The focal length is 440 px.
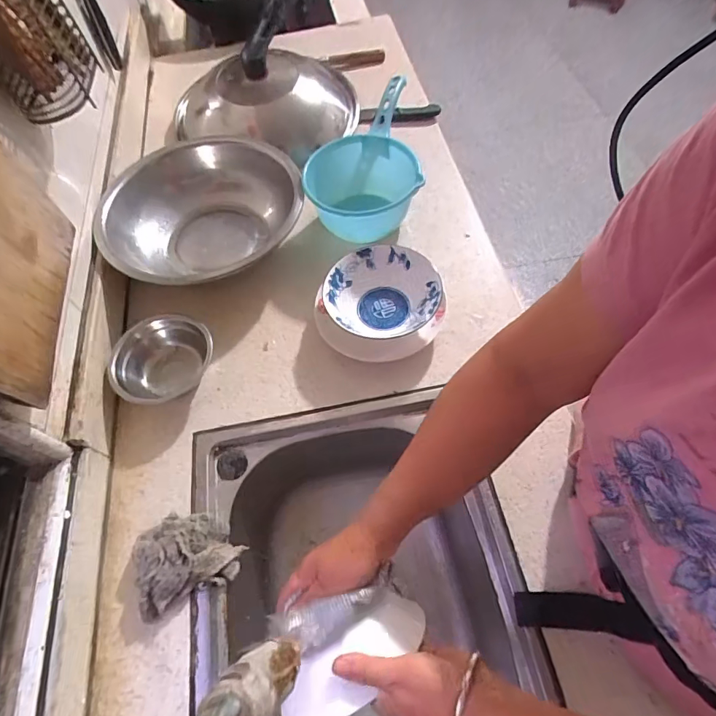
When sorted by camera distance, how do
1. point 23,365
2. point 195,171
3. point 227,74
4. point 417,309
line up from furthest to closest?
point 227,74
point 195,171
point 417,309
point 23,365

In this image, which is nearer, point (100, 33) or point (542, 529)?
point (542, 529)

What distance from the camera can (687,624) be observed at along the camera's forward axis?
0.840 ft

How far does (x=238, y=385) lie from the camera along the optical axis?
622 millimetres

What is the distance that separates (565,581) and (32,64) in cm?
81.4

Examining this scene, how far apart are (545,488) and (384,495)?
22.5 cm

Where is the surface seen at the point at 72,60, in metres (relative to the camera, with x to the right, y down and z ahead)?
(-0.354, -0.368, 0.548)

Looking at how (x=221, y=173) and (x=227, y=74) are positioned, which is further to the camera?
(x=227, y=74)

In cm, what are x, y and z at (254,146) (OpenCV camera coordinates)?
(-17.4, -35.3, 73.9)

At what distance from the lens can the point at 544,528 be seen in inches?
19.46

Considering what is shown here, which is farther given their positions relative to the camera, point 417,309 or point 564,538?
point 417,309

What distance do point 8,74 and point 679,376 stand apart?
0.69 m

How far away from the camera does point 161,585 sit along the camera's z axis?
466 mm

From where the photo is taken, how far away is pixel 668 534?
10.52 inches

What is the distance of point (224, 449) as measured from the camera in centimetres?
57.9

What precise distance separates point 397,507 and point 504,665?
13.01 inches

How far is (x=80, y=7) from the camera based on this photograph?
2.421 ft

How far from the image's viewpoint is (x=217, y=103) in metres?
0.84

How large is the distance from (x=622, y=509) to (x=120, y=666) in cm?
50.5

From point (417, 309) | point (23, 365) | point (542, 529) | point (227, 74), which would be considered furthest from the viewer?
point (227, 74)

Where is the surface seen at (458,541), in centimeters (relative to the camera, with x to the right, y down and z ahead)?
(14.5, 26.5, 63.9)

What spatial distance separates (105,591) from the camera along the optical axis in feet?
1.62

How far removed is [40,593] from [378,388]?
1.393ft
